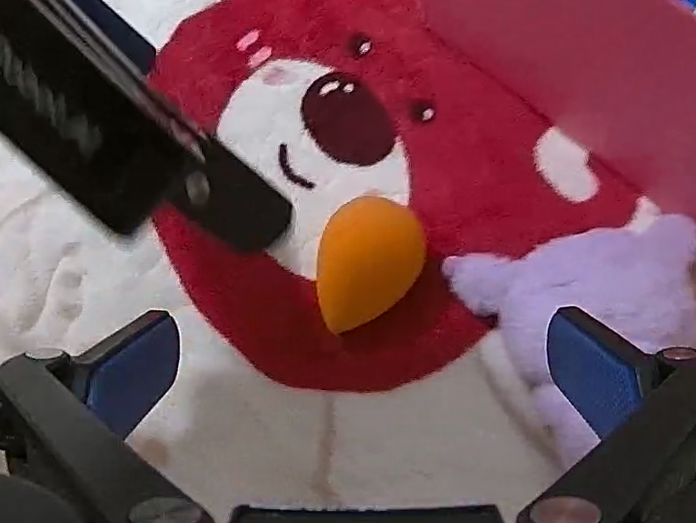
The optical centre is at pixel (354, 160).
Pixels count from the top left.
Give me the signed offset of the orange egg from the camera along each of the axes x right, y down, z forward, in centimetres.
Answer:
[0.4, 2.7, 24.1]
